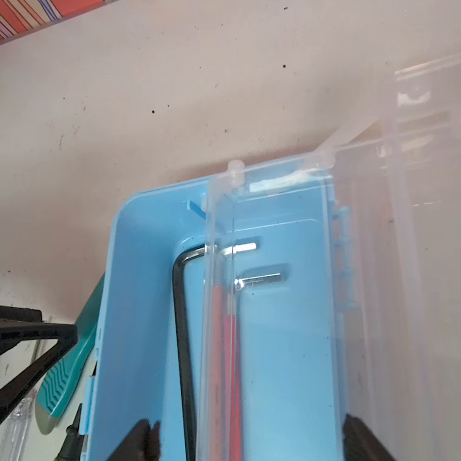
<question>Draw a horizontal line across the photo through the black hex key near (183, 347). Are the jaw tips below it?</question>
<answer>yes</answer>
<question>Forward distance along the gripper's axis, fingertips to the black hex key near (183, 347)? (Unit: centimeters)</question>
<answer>13.4</answer>
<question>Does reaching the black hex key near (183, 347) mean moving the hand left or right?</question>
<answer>left</answer>
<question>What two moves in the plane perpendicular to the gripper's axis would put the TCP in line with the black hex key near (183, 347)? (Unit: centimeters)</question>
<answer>4.5 to the left, 8.7 down</answer>
